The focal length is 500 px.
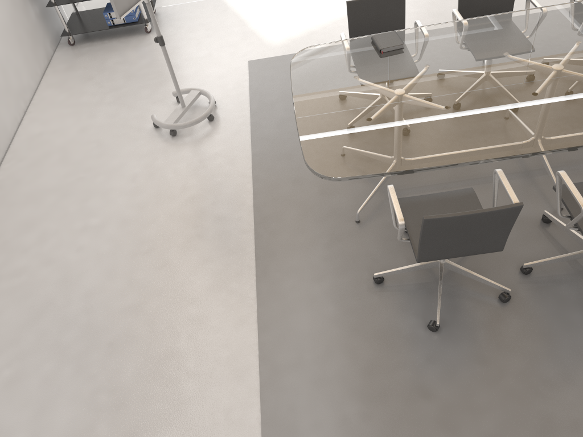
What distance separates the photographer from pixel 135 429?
8.25ft

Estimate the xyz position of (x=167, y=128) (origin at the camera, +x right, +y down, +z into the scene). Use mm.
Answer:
(-1002, -722, 4067)

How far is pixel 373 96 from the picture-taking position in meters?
2.90

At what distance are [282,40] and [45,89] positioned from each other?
236 centimetres

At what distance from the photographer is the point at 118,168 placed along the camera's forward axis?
155 inches

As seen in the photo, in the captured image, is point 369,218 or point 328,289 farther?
point 369,218

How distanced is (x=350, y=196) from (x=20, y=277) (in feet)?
7.32

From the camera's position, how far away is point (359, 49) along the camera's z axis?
3267 millimetres

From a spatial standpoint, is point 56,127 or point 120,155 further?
point 56,127

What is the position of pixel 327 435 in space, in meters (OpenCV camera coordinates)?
(0.17, 1.02, 2.37)

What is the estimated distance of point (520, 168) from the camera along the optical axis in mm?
3363

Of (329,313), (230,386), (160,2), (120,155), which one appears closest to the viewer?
(230,386)

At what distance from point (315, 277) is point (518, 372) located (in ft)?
3.84

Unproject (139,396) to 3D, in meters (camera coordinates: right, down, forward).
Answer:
(-0.79, 0.93, 2.63)

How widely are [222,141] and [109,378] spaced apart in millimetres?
1995

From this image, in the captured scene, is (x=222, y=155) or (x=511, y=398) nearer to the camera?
(x=511, y=398)

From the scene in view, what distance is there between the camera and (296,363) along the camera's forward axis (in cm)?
263

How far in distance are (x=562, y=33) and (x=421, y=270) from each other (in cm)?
170

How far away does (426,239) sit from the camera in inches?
89.7

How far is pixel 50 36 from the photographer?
540 cm

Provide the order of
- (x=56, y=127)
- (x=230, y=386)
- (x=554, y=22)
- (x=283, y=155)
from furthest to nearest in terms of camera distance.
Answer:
1. (x=56, y=127)
2. (x=283, y=155)
3. (x=554, y=22)
4. (x=230, y=386)

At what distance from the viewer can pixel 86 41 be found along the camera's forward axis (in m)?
5.49

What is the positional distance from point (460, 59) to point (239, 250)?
1.78 m
